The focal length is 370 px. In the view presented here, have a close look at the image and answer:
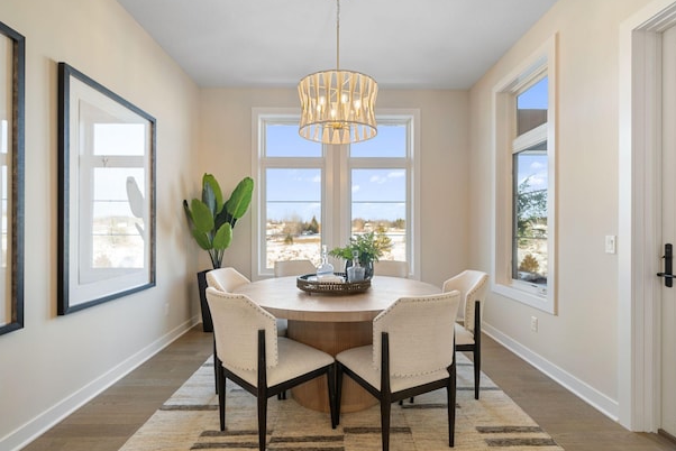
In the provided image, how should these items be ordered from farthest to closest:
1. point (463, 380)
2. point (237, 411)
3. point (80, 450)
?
point (463, 380)
point (237, 411)
point (80, 450)

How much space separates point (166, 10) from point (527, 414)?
12.3 feet

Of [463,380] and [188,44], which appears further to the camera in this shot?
[188,44]

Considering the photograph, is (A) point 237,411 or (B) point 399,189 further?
(B) point 399,189

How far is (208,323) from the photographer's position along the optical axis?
3.86m

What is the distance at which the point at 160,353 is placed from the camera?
10.8ft

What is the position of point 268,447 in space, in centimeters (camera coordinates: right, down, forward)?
(-35, 113, 190)

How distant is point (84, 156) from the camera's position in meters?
2.39

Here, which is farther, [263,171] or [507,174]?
[263,171]

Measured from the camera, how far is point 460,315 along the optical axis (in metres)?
4.32

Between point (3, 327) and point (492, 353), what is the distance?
3.39 metres

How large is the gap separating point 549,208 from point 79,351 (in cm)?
343

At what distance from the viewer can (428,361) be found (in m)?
1.75

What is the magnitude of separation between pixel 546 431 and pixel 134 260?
9.94ft

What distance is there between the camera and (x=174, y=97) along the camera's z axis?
375 cm

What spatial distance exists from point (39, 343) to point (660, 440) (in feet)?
11.1

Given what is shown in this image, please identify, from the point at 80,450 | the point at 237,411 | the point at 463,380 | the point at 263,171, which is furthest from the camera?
the point at 263,171

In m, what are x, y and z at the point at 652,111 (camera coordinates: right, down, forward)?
(1.73, -0.62, 2.02)

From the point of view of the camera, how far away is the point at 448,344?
181cm

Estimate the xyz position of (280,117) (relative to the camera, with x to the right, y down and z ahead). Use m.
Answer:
(-0.70, -1.32, 4.52)

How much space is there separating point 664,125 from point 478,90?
2.38 metres

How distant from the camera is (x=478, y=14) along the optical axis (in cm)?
290

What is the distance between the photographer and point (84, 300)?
238 centimetres
